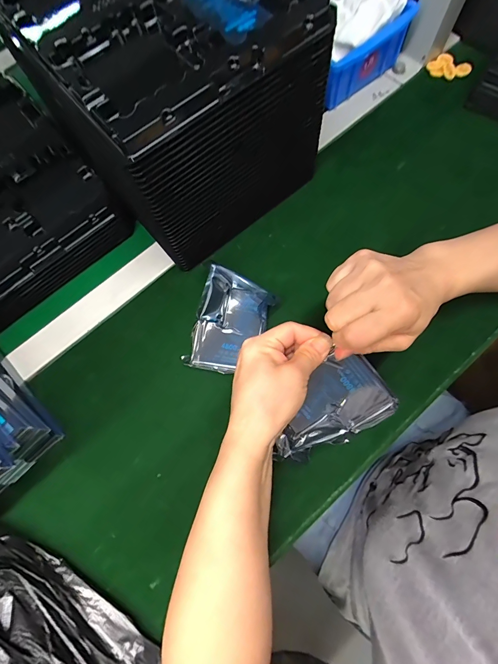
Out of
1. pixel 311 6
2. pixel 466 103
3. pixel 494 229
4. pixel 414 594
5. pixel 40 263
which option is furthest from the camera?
pixel 466 103

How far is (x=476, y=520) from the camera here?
0.22 meters

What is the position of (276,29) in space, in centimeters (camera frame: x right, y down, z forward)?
(2.4, -26.5, 28.3)

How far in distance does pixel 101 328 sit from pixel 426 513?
14.14 inches

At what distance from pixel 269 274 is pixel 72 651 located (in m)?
0.39

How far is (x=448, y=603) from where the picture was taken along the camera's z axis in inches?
7.50

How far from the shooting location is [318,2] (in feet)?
0.85

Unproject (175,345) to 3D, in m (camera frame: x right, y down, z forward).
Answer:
(-0.082, 0.016, 0.363)

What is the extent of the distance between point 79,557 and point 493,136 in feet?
2.22

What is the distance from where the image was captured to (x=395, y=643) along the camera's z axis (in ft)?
0.66

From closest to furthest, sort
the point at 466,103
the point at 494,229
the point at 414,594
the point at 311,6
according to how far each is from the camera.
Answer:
the point at 414,594, the point at 311,6, the point at 494,229, the point at 466,103

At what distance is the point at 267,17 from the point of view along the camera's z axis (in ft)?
0.86

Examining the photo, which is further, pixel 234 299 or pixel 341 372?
pixel 234 299

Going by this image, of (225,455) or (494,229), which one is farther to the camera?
(494,229)

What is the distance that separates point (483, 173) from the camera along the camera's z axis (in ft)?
1.38

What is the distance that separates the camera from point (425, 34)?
527 mm

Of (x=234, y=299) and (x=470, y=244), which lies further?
(x=234, y=299)

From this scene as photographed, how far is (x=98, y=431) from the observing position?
0.34 metres

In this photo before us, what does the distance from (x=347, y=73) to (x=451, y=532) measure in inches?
20.05

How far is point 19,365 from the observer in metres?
0.36

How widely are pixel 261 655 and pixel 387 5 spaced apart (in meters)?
0.66

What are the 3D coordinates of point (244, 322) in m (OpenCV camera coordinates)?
(-0.005, -0.010, 0.352)

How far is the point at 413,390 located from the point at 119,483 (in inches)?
12.12
